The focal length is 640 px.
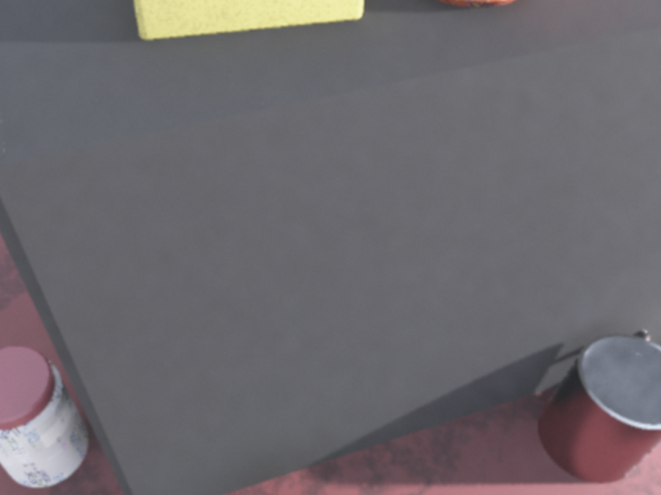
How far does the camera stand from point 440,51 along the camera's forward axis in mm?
298

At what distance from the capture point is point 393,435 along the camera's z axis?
1.878 ft

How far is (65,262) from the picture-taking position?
0.914 feet

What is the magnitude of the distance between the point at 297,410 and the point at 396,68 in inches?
10.74

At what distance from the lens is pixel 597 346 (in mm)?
551

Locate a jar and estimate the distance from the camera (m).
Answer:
[26, 415], 0.444 m

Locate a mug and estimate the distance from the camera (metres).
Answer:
(627, 391), 0.588 metres

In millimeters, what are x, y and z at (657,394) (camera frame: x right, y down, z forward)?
(269, 123, 560)

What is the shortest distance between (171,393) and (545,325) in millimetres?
296

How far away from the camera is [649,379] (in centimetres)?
56.3

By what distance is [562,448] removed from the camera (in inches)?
22.05

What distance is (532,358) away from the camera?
558mm

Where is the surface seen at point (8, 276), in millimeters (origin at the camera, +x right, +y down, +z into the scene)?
(-351, 31, 671)

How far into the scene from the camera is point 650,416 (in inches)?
22.43
